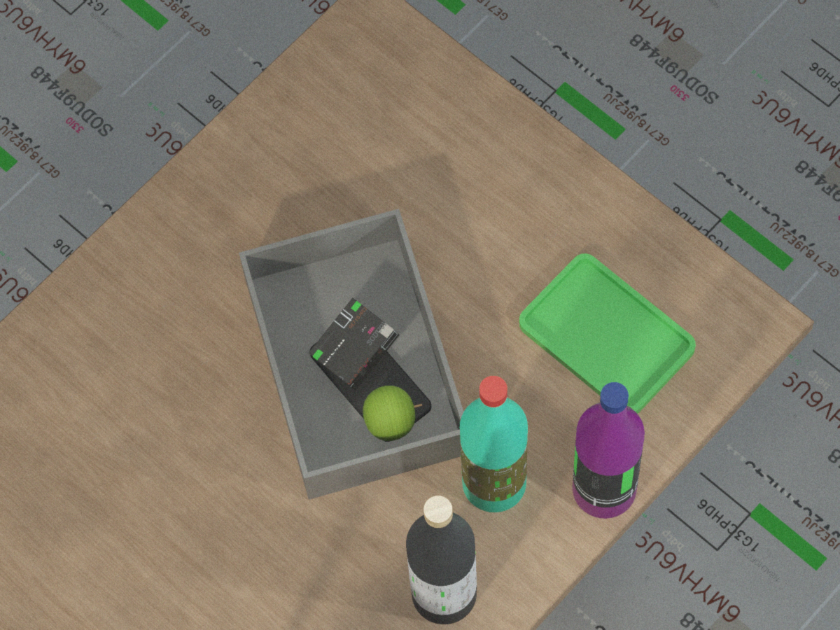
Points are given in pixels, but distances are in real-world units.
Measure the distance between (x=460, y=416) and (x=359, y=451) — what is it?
14.2 cm

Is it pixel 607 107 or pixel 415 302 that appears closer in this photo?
pixel 415 302

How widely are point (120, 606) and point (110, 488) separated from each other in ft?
0.482

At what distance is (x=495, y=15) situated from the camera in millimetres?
4295

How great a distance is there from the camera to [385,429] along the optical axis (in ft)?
9.794

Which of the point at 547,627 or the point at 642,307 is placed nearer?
the point at 642,307

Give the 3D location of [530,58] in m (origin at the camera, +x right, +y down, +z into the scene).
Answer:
(0.185, -0.428, 4.260)

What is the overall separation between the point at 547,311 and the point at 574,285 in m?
0.048

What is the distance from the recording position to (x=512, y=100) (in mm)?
3221

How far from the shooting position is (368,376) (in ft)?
10.063

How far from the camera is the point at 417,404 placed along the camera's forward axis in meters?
3.051

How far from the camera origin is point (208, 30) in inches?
169.29

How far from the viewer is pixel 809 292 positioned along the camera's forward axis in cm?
407.8

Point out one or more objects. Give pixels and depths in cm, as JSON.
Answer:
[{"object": "box", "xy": [353, 344], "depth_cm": 304.1}]

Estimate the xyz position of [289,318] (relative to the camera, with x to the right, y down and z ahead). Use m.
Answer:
(-0.159, 0.005, 3.109)

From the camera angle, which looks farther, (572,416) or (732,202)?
(732,202)

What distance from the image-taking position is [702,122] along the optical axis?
13.789 ft

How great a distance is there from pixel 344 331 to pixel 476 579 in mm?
350
